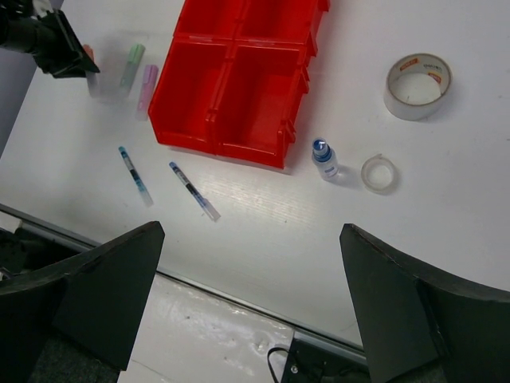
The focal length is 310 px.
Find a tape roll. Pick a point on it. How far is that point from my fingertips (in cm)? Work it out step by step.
Where the fingertips would meet: pixel (249, 229), depth ≈ 14.9 cm
Tape roll: pixel (425, 64), depth ≈ 44.9 cm
Forward = object depth − fingertip depth = 44.9 − 14.9 = 30.0 cm
Right of the fingertips ≈ 24.3 cm
Down from the fingertips ≈ -20.0 cm
Total distance = √(forward² + right² + down²) = √(30.0² + 24.3² + (-20.0)²) = 43.5 cm
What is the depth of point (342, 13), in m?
0.536
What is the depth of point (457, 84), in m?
0.459
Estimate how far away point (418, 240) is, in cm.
43.6
